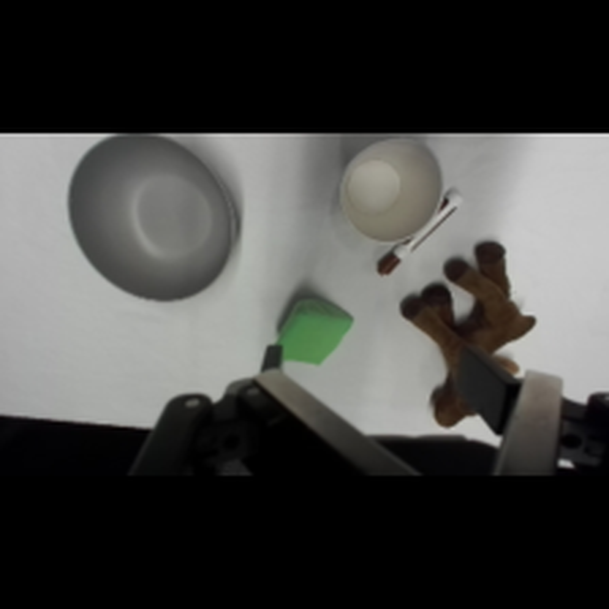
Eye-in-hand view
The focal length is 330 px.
Operator: Range to the point at (4, 216)? Roughly is fine.
Robot: 41 centimetres.
Operator: What's the distance from my viewpoint to the point at (183, 319)? Roughly is fine.
Robot: 45 centimetres.
Operator: Are the camera and the point at (36, 319) separated by more than 30 centimetres? True or false?
Robot: True.
Operator: The point at (191, 352) vs the point at (259, 148), which is nearer the lens?
Robot: The point at (259, 148).
Operator: How far does the camera sit from the point at (504, 216)? Roughly is fine.
Robot: 39 centimetres.
Operator: Need depth of the point at (591, 376) from the camera. Roughly is fine.
Robot: 47 centimetres.
